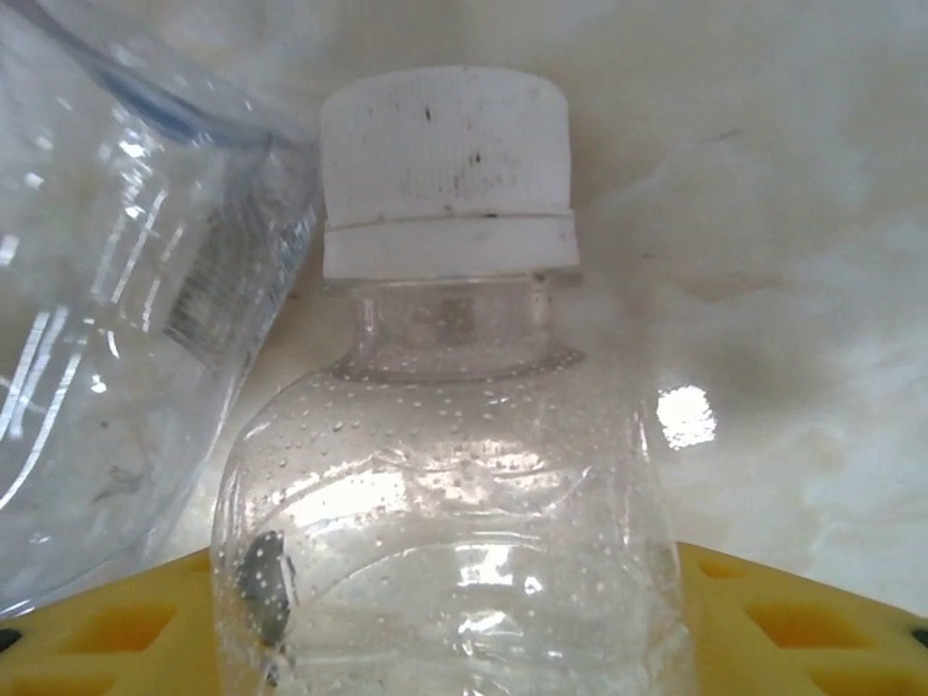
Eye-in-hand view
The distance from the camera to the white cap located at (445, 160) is 0.075 meters.
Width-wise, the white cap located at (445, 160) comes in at 0.037 meters.
